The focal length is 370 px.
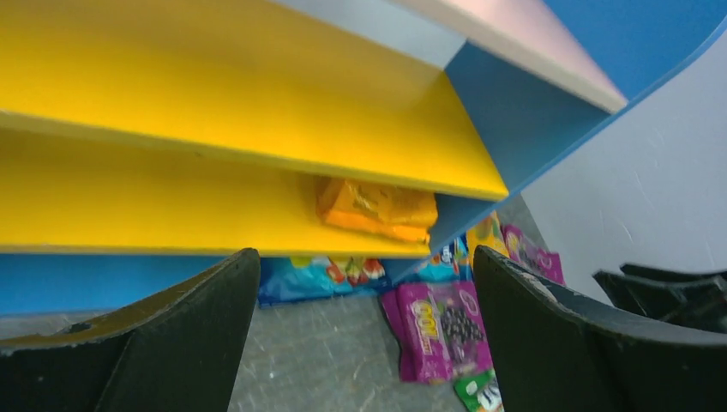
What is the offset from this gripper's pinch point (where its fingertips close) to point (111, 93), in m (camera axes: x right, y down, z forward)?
(-0.145, -0.083, 0.060)

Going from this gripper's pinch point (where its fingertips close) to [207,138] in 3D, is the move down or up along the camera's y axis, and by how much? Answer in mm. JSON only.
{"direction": "up", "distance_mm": 60}

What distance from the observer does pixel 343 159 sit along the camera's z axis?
28.2 centimetres

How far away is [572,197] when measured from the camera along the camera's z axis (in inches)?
37.02

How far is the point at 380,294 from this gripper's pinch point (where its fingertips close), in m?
0.43

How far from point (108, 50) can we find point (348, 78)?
18.9 cm

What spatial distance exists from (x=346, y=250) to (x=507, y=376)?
301 millimetres

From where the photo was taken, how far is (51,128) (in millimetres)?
187

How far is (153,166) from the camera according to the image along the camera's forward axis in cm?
34.1

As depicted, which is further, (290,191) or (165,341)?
(290,191)

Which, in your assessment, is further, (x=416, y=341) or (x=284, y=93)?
(x=416, y=341)

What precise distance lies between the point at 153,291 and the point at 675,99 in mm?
1018

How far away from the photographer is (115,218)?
29.9cm

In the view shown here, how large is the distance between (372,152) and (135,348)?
0.825ft

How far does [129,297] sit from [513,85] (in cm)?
46.9

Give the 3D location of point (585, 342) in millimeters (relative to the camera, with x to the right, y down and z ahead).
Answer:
(42, 26, 71)

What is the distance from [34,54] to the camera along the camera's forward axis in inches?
7.78

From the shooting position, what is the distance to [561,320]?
0.262ft

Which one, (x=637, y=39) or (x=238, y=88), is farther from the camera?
(x=637, y=39)

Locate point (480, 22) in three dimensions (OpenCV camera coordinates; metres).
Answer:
(0.061, -0.101, 0.201)

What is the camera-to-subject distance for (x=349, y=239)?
1.353ft

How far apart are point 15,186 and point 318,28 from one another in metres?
0.28

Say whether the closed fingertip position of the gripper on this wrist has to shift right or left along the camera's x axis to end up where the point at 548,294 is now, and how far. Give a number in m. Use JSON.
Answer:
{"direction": "right", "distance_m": 0.047}

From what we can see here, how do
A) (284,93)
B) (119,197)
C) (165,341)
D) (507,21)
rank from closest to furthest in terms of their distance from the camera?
(165,341) → (507,21) → (284,93) → (119,197)

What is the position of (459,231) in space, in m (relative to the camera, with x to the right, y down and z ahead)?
(0.108, 0.029, 0.444)

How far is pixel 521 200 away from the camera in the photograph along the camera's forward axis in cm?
101.3

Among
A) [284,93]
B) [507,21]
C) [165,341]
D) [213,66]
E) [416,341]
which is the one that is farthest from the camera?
[416,341]
